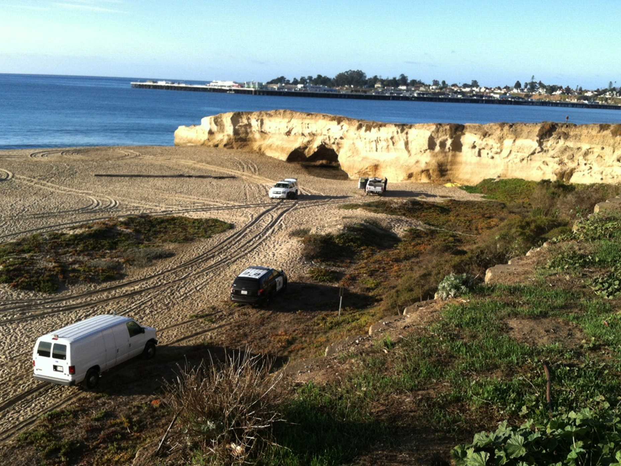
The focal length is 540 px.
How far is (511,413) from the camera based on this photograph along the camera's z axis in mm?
6997

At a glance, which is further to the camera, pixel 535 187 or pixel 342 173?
pixel 342 173

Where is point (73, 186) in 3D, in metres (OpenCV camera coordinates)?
(-17.51, -3.41, 40.41)

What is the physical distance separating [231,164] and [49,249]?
1114 inches

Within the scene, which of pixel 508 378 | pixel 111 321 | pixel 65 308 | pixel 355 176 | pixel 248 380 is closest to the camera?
pixel 248 380

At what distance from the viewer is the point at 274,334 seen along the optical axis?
59.9 feet

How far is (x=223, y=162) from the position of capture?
53.6m

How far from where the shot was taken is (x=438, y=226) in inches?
1301

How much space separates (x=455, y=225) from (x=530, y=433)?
2825cm

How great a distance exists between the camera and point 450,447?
653 cm

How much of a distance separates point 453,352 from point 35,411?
35.1 feet

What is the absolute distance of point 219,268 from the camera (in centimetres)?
2523

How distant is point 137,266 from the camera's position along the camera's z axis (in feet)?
81.5

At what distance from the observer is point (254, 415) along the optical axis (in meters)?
6.52

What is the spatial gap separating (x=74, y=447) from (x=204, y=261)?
576 inches

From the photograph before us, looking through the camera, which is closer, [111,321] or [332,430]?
[332,430]

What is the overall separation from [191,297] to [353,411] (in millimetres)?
15390

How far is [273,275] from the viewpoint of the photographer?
841 inches

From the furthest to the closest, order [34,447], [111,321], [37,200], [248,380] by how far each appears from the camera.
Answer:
[37,200]
[111,321]
[34,447]
[248,380]

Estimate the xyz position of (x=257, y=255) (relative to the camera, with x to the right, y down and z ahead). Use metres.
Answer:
(-2.61, 1.12, 26.99)

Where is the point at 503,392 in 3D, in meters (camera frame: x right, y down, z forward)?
(2.62, 2.18, 7.40)

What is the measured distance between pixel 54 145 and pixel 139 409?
63.6m

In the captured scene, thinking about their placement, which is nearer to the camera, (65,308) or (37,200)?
(65,308)
